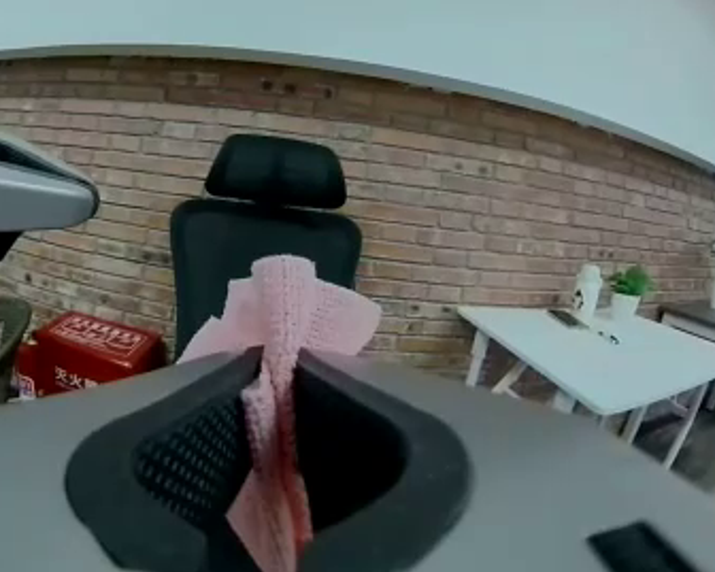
measured depth of the spot at 543,258:
1262 mm
the spot at 47,28 depth (from camera):
505 mm
range to the spot at 162,271:
962 mm
range to the spot at 126,200:
877 mm
camera depth of the spot at 469,249:
1176 mm
the spot at 454,273 distance to camera:
1182 mm
the spot at 94,166 depth estimate:
819 mm
distance from the spot at 162,271 to the spot at 47,28:
986 mm
